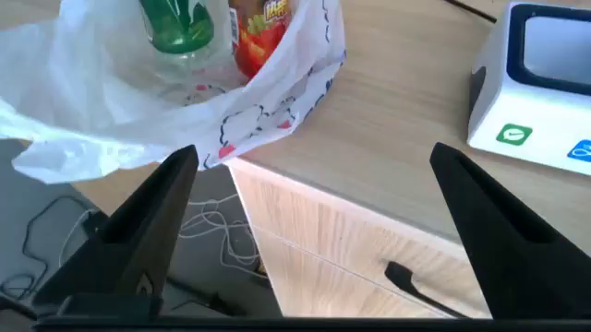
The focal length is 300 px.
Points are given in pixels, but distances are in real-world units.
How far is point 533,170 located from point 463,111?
0.070 m

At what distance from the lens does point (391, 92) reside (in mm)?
280

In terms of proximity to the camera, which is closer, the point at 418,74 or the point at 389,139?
the point at 389,139

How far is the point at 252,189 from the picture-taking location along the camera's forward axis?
0.279 metres

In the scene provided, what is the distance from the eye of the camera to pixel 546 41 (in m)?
0.218

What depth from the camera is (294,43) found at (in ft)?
0.763

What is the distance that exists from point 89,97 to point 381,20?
1.012 feet

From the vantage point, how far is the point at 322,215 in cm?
25.8

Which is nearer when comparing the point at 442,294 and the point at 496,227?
the point at 496,227

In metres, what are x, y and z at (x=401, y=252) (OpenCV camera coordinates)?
(0.087, 0.070, 0.250)

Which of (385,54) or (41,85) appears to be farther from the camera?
(385,54)

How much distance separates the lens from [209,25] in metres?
0.315

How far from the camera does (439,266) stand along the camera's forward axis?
0.240 m

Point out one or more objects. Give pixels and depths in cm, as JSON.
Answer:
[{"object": "snack package", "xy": [261, 32], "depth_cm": 25.8}, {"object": "white plastic shopping bag", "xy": [92, 111], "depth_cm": 23.5}, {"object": "green bottle", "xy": [178, 25], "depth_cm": 28.4}]

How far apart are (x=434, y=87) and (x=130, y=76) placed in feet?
0.970

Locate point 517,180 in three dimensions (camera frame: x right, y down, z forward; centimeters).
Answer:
(16.3, 0.9, 22.2)

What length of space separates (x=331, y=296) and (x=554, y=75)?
37.6 cm

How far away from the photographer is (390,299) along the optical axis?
355mm
